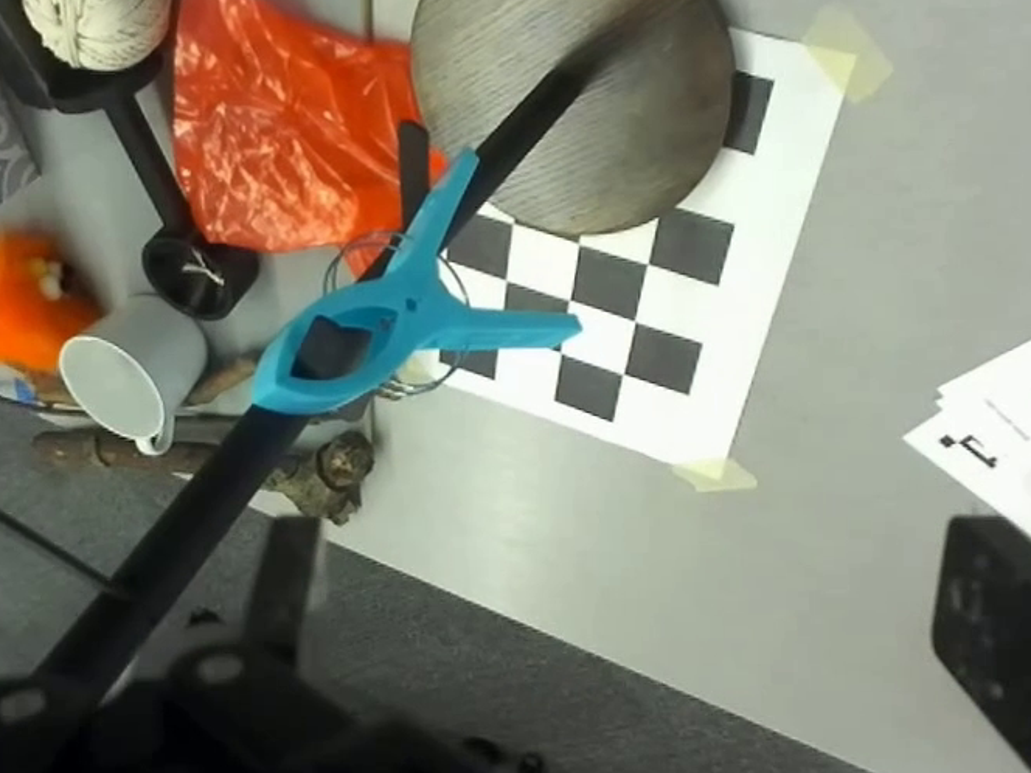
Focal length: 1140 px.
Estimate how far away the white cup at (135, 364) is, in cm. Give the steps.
Real span ≈ 8.3 cm
Edges: (85, 332), (186, 397)
Span in pixels = √((186 - 85)² + (397 - 332)²) = 120 px
Distance from the camera = focal length · real span / span in pixels = 1140 · 8.3 / 120 = 78.8 cm
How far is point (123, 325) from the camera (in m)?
0.813
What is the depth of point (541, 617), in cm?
88.4
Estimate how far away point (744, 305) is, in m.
0.626
